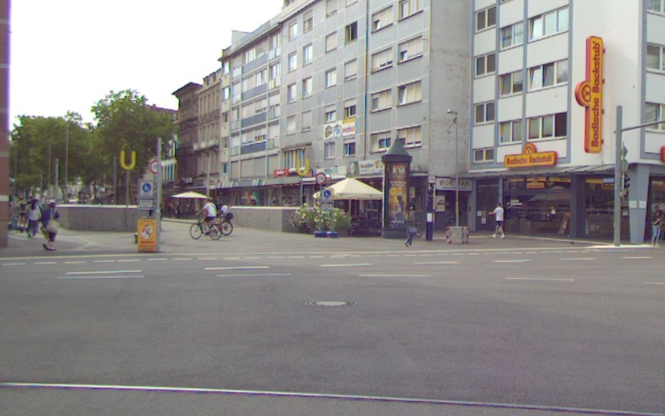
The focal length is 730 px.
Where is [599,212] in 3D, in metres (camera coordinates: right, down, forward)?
(16.58, 0.30, 43.60)

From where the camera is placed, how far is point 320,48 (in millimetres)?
60835

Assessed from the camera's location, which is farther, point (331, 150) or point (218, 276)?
point (331, 150)

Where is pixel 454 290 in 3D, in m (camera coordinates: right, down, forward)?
(1.94, 1.24, 11.30)

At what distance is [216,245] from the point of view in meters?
22.8

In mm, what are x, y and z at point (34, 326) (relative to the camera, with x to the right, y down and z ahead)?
(-3289, 1266, 8502)

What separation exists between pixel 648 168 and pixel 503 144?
8530 mm

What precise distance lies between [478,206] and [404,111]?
25.6 ft

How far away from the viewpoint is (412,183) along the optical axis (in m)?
47.0

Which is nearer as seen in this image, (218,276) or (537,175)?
(218,276)

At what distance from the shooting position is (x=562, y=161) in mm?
36178

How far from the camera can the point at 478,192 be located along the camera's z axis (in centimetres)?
4697

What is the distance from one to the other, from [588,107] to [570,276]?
24474mm

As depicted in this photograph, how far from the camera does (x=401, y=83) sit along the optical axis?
48776 mm

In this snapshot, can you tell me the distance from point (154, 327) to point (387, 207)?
103 feet

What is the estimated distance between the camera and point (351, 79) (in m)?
55.4

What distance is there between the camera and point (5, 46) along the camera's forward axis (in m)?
24.2

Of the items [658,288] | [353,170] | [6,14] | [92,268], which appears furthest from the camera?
[353,170]

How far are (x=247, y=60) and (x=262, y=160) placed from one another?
39.5 ft

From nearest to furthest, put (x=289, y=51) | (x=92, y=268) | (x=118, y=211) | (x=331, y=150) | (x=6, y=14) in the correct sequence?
(x=92, y=268) < (x=6, y=14) < (x=118, y=211) < (x=331, y=150) < (x=289, y=51)

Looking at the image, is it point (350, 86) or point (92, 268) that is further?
point (350, 86)

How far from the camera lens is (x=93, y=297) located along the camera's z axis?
34.5ft

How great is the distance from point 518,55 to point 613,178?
11.9 m
